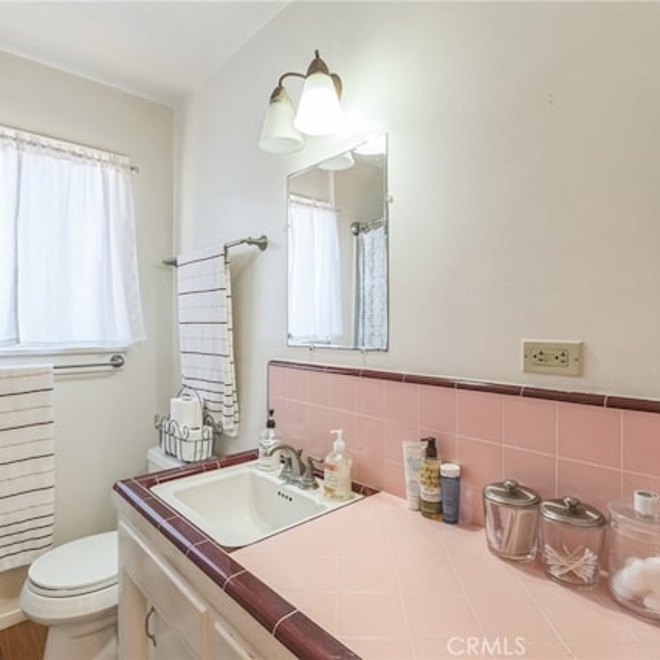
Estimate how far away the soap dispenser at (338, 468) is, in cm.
117.8
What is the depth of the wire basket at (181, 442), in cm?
176.6
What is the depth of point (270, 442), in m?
1.424
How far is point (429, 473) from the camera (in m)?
1.035
